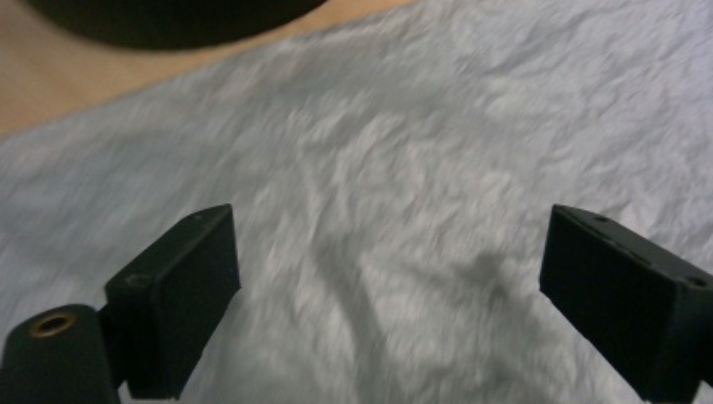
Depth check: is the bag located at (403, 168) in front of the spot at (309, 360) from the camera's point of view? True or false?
false
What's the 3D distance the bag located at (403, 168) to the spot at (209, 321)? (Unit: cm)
8.2 centimetres
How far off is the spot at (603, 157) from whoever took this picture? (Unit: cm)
13.4 centimetres
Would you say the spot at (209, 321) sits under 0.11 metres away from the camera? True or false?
true
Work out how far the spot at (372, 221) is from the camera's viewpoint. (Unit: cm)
12.7 centimetres
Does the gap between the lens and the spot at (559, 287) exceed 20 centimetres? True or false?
false
